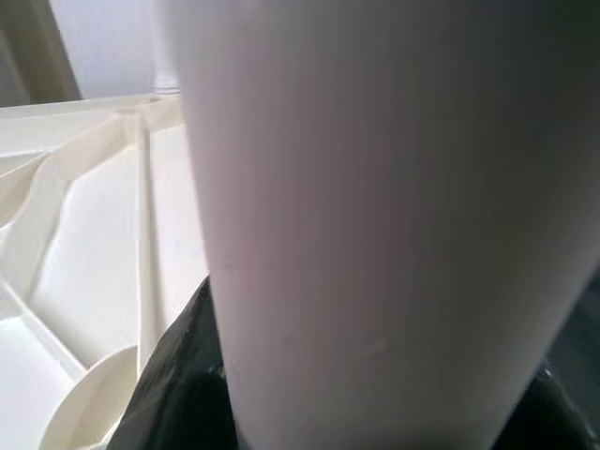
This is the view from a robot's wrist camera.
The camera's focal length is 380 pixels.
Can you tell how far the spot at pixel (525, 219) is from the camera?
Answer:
Looks like 1.9 inches.
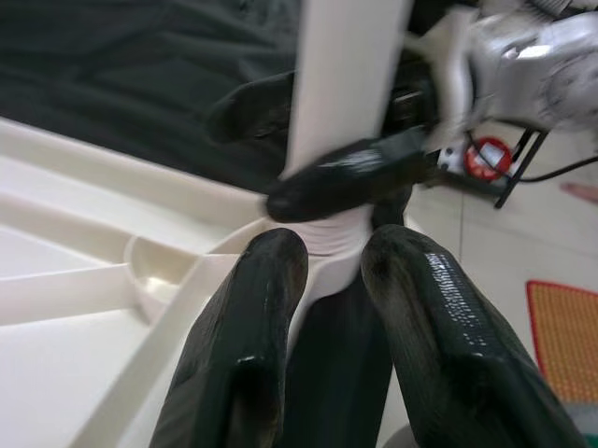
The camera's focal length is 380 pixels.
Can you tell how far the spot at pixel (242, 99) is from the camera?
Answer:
Looks like 7.6 inches.
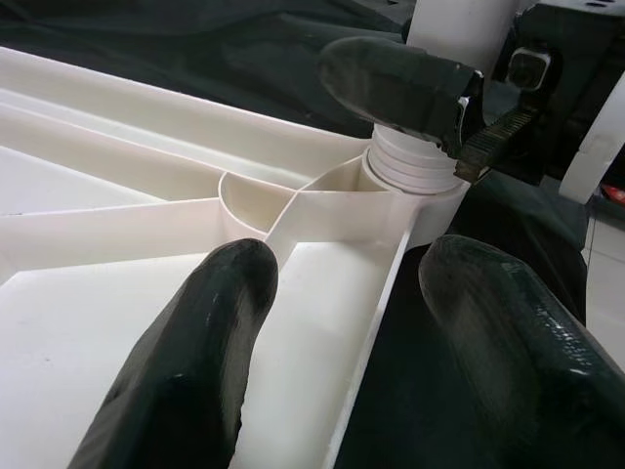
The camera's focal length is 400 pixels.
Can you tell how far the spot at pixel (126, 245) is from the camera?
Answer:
Looks like 6.5 inches.
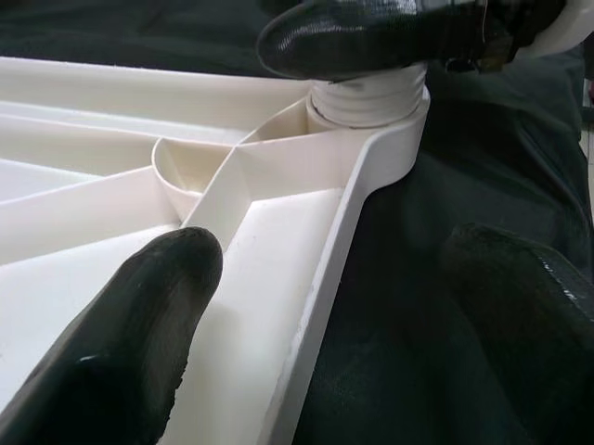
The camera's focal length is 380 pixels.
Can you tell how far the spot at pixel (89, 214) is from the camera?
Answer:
Looks like 5.5 inches.
